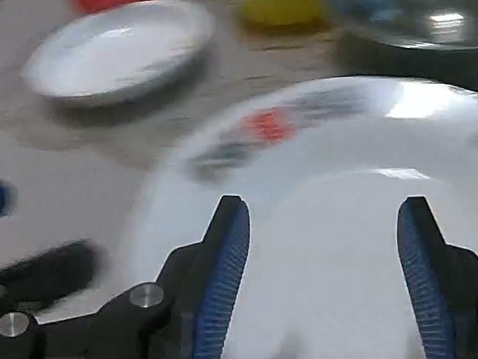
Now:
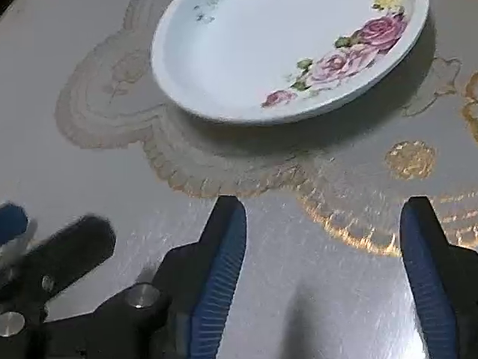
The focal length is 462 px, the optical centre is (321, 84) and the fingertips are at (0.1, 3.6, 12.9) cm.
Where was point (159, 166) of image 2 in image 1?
[20, 136]
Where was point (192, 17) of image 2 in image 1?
[55, 53]
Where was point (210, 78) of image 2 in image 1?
[59, 87]
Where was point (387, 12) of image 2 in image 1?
[181, 51]
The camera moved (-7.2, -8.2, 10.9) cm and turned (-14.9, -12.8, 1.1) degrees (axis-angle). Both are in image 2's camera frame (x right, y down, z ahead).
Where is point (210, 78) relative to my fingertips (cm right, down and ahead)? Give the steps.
Match in image 1: (59, 87)
Lens distortion: large, but it mostly cancels out here
Corrected for the turn = (59, 87) rotated by (14.9, 12.8, -1.1) degrees = (176, -27)
Disparity in y = -27 - 78 = -105 px
Pixels from centre = -27 - 84 = -111 px
Depth = (focal length * move down - pixels from centre * move ahead) / disparity = (462 * (-8.2) - (-111) * 10.9) / (-105) = (-3788.4 - (-1209.9)) / (-105) = -2578.5 / (-105) = 24.6 cm
Right of the camera: about -6.1 cm
Down from the camera: about -0.3 cm
From the fingertips = (right, down, depth) - fingertips = (-6.1, -0.3, 24.6) - (0.1, 3.6, 12.9) = (-6.2, -3.9, 11.7) cm
Would the fingertips close on that exact spot? no
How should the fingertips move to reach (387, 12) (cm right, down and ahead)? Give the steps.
Match in image 1: (181, 51)
Lens distortion: too large to triangulate
Depth by eye: about 25.3 cm
Right of the camera = (x - centre x) * depth / focal length = (387 - 321) * 25.3 / 462 = 3.6 cm
Down from the camera = (y - centre y) * depth / focal length = (12 - 84) * 25.3 / 462 = -3.9 cm
From the fingertips = (right, down, depth) - fingertips = (3.6, -3.9, 25.3) - (0.1, 3.6, 12.9) = (3.5, -7.5, 12.4) cm
Would the fingertips close on that exact spot? no
